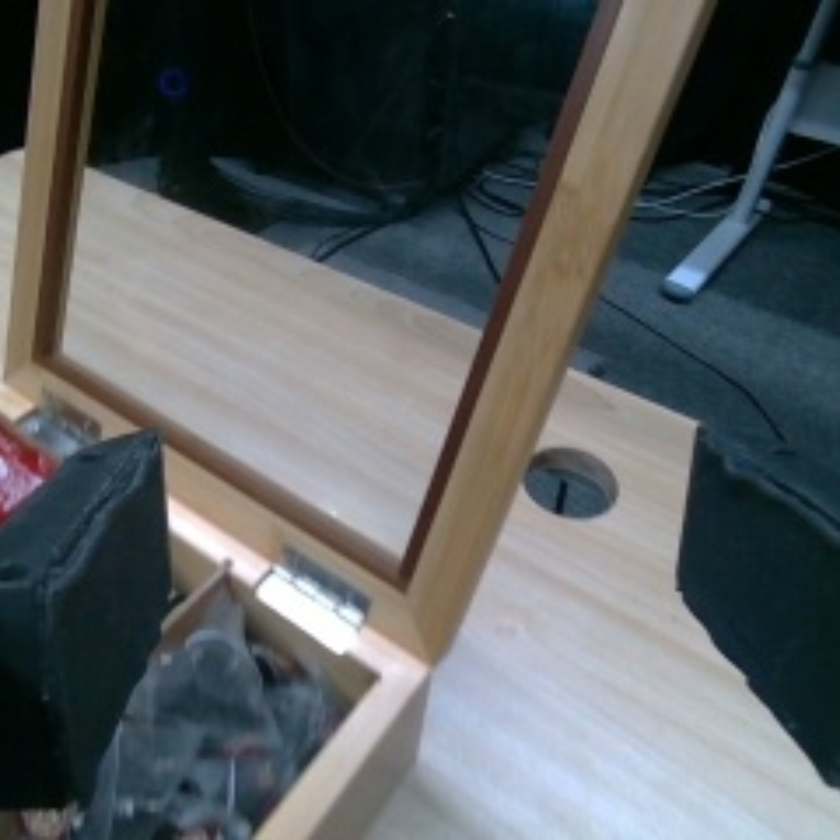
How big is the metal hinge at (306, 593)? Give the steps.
Physical span ≈ 3.6 cm
Edges: (275, 572), (358, 629)
Span in the image = √((358 − 275)² + (629 − 572)²) = 101 px
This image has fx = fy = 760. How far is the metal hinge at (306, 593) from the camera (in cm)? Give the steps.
Depth = focal length × physical span / span in the image = 760 × 3.6 / 101 = 27.1 cm
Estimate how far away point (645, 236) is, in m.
1.82
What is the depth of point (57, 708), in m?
0.07
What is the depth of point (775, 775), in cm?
29.3
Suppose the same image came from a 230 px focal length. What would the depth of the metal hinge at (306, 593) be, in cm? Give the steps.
Depth = focal length × physical span / span in the image = 230 × 3.6 / 101 = 8.2 cm
